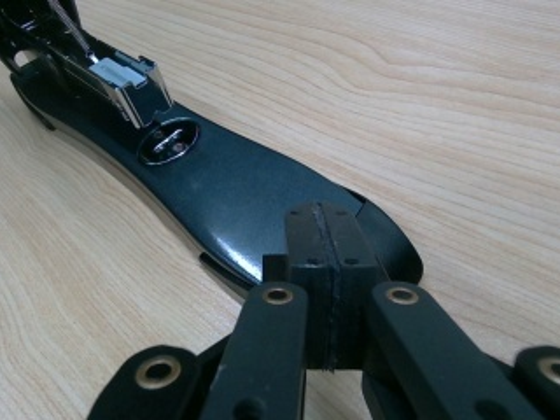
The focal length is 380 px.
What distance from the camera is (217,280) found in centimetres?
13.3

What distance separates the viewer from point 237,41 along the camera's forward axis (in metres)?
0.231

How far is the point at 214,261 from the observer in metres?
0.125

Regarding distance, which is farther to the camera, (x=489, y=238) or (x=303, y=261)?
(x=489, y=238)

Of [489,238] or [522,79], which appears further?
[522,79]

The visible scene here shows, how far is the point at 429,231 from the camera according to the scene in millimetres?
131

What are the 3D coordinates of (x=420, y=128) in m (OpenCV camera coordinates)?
(0.060, -0.035, 0.161)

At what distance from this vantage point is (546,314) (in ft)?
0.356

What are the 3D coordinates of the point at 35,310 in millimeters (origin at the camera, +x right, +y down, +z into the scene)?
(-88, 36, 137)

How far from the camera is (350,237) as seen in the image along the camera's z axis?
8.2 centimetres

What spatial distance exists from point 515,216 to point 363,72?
0.103 metres

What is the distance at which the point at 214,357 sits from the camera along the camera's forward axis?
63 mm

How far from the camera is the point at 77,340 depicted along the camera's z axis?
12.8 centimetres

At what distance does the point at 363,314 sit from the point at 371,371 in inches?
0.41

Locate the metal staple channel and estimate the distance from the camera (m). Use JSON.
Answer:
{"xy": [128, 83], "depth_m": 0.137}

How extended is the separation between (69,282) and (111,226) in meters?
0.026

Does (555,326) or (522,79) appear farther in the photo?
(522,79)

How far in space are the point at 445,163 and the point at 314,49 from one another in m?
0.106
